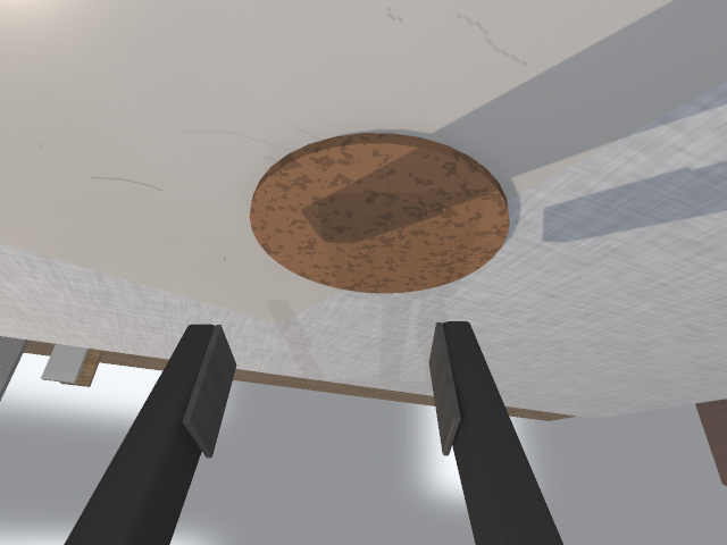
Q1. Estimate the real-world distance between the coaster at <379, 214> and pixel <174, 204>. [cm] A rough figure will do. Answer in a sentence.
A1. A string stretched from the coaster at <379, 214> to pixel <174, 204> would measure 7 centimetres.

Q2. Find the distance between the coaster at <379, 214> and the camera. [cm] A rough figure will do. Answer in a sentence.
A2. Along the camera's viewing axis, the coaster at <379, 214> is 13 centimetres out.

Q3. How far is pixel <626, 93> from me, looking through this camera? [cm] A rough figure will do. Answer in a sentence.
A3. Pixel <626, 93> sits 10 centimetres from the camera.

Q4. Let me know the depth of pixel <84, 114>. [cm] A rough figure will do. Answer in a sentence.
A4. From where the picture was taken, pixel <84, 114> is about 11 centimetres away.

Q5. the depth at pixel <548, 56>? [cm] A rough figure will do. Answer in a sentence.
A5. The range from the camera to pixel <548, 56> is 9 centimetres.

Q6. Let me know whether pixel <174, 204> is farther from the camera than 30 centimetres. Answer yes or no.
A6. no

